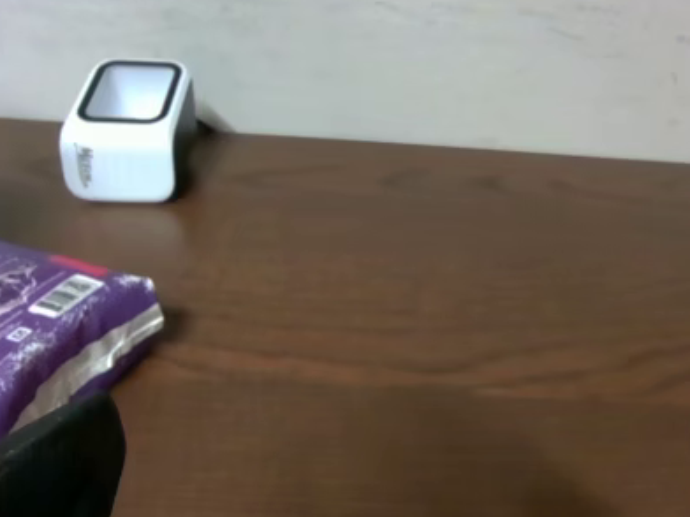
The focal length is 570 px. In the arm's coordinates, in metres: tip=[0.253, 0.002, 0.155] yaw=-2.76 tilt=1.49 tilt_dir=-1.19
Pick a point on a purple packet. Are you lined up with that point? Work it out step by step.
Purple packet: at (2, 329)
Where the gripper would land if lowered straight down: below the image
Gap right in the image ≈ -0.175 m
Gap up in the image ≈ 0.133 m
Image right, in the arm's axes = (cos(yaw), sin(yaw)) = (cos(-2.76), sin(-2.76)) = (-0.928, -0.372)
Image up, in the arm's axes = (-sin(yaw), cos(yaw)) = (0.372, -0.928)
Move = gap right × image right + gap up × image up = -0.175 × (-0.928, -0.372) + 0.133 × (0.372, -0.928) = (0.212, -0.058) m
Target = tip + move = (0.253, 0.002) + (0.212, -0.058) = (0.465, -0.056) m
Distance to move = √(0.212² + (-0.058)²) = 0.220 m
Lined up (within 0.02 m)? 0.220 ≥ 0.02, so no
